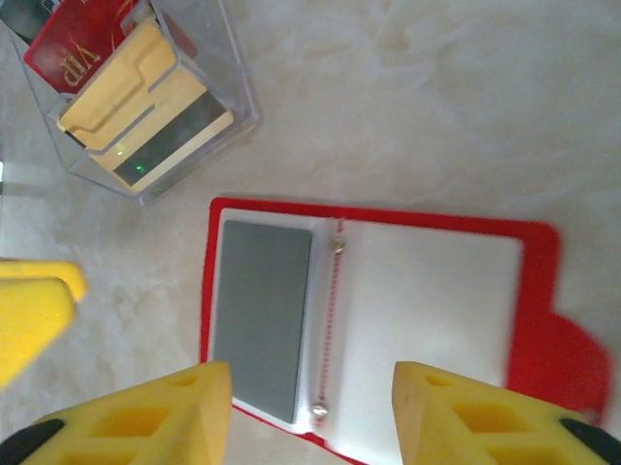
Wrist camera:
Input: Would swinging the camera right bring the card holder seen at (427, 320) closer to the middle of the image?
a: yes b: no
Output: a
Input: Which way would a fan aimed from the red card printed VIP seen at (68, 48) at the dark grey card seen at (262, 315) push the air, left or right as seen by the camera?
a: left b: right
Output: b
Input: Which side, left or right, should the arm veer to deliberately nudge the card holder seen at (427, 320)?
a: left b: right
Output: b
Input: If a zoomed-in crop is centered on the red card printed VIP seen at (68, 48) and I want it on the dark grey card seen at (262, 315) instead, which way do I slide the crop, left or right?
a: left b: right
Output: b
